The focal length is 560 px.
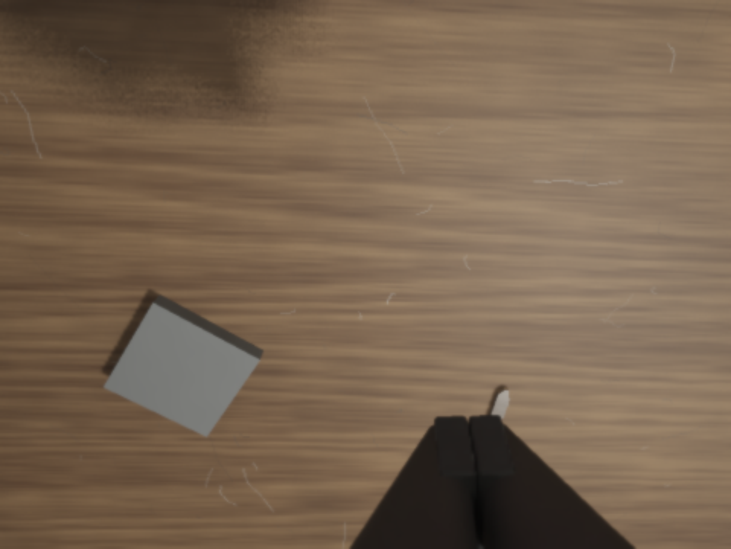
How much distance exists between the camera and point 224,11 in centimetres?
19.9

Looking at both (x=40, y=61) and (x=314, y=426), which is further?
(x=314, y=426)

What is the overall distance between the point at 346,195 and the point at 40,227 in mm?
123

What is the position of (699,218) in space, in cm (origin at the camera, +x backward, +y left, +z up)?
(-22.4, -13.9, 2.3)

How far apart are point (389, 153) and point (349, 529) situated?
7.83 inches

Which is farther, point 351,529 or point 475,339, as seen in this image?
point 351,529

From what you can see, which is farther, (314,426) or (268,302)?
(314,426)

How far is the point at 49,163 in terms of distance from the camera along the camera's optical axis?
22.2 cm

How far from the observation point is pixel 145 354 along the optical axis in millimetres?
246

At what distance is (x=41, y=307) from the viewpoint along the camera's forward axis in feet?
0.81

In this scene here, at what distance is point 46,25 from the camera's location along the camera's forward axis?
203 millimetres

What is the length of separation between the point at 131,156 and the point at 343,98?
0.08 meters

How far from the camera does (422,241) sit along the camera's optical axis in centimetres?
23.1

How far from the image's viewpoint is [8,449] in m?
0.28

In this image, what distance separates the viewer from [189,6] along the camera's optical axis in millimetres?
199

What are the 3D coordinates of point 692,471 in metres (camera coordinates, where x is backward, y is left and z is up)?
(-0.278, -0.168, -0.102)

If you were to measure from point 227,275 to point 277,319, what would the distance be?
1.12 inches
